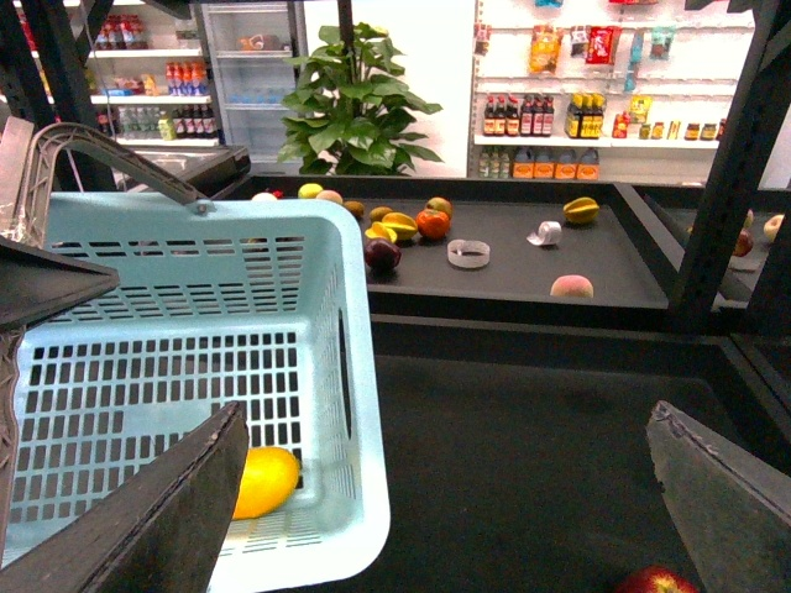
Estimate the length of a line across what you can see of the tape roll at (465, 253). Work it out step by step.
Actual size ≈ 9.5 cm
Edge pixels: (448, 254), (488, 254)
Apparent size = 488 − 448 = 40 px
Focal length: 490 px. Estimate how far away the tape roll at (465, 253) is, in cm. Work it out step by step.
Depth = focal length × actual size ÷ apparent size = 490 × 9.5 ÷ 40 = 116.4 cm
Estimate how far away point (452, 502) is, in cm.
60.2
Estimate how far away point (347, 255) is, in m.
0.401
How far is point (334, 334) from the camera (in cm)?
43.8
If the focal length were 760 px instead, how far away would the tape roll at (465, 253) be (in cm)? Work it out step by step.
Depth = focal length × actual size ÷ apparent size = 760 × 9.5 ÷ 40 = 180.5 cm
